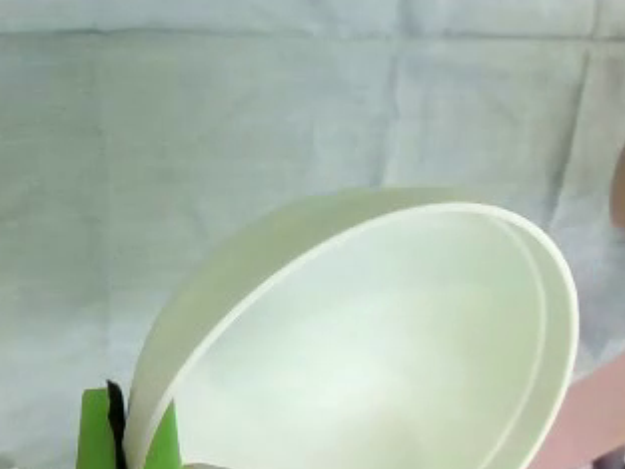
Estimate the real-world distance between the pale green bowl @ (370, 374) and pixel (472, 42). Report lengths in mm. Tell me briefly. distance from the pale green bowl @ (370, 374) to pixel (472, 42) is roughly 155 millimeters
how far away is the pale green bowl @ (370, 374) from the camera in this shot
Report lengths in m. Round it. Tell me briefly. Relative to the camera, the pale green bowl @ (370, 374) sits at a depth of 0.19 meters.
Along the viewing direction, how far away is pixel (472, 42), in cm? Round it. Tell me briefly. The distance from the camera to pixel (472, 42) is 28 centimeters.
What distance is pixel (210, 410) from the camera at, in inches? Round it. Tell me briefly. Looking through the camera, pixel (210, 410) is about 7 inches away.
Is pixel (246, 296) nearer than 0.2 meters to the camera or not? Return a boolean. true
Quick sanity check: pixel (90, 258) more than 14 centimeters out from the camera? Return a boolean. true
